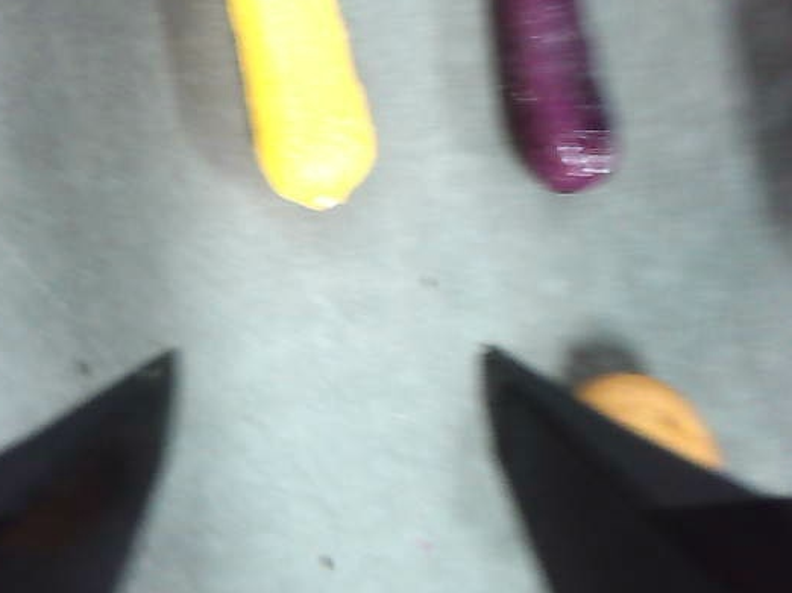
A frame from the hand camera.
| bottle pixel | Not in view. |
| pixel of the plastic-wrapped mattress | No plastic-wrapped mattress in view. |
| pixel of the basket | No basket in this image. |
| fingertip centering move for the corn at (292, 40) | Left 1.4 centimetres, up 4.8 centimetres. |
